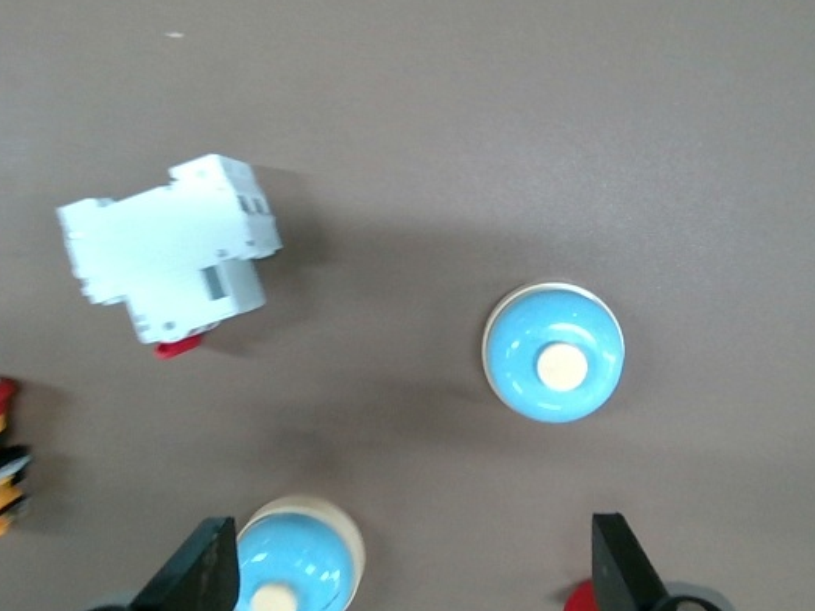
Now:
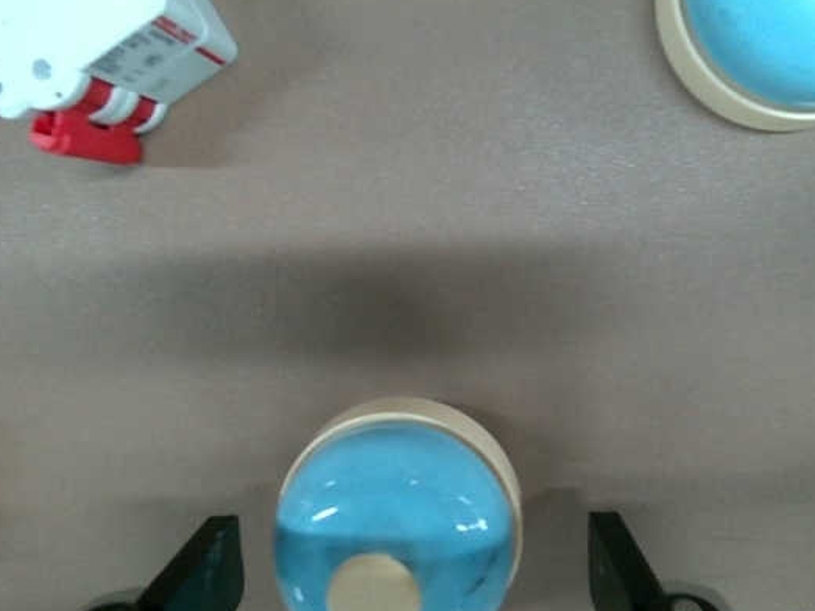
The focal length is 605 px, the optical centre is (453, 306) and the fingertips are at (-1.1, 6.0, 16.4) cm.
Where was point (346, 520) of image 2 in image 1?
[269, 562]
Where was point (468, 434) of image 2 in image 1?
[340, 527]
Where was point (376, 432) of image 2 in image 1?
[293, 518]
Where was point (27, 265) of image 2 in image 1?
[135, 400]
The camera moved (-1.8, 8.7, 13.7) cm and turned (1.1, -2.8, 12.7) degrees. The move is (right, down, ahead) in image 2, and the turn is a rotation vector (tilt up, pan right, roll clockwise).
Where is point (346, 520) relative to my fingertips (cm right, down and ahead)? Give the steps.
Same point in image 1: (269, 562)
Lens distortion: small
Without the rotation = (269, 562) rotated by (-1.1, 2.8, -12.7) degrees = (361, 604)
Parallax in y = 604 - 520 = 84 px
Pixels from centre = 604 - 306 = 298 px
Depth = (focal length * move down - pixels from centre * move ahead) / parallax = (605 * 8.7 - 298 * 13.7) / 84 = (5263.5 - 4082.6) / 84 = 1180.9 / 84 = 14.1 cm
Right of the camera = (x - centre x) * depth / focal length = (346 - 453) * 14.1 / 605 = -2.5 cm
Down from the camera = (y - centre y) * depth / focal length = (520 - 306) * 14.1 / 605 = 5.0 cm
Offset = (right, down, depth) - fingertips = (-2.5, 5.0, 14.1) - (-1.1, 6.0, 16.4) = (-1.4, -1.0, -2.3) cm
Is that point where the fingertips would close? maybe
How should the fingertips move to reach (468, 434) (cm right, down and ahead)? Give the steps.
Same point in image 1: (340, 527)
Lens distortion: small
Without the rotation = (340, 527) rotated by (-1.1, 2.8, -12.7) degrees = (422, 555)
Parallax in y = 555 - 434 = 121 px
Pixels from centre = 555 - 306 = 249 px
Depth = (focal length * move down - pixels from centre * move ahead) / parallax = (605 * 8.7 - 249 * 13.7) / 121 = (5263.5 - 3411.3) / 121 = 1852.2 / 121 = 15.3 cm
Right of the camera = (x - centre x) * depth / focal length = (468 - 453) * 15.3 / 605 = 0.4 cm
Down from the camera = (y - centre y) * depth / focal length = (434 - 306) * 15.3 / 605 = 3.2 cm
Offset = (right, down, depth) - fingertips = (0.4, 3.2, 15.3) - (-1.1, 6.0, 16.4) = (1.5, -2.8, -1.1) cm
Is that point where the fingertips would close? no
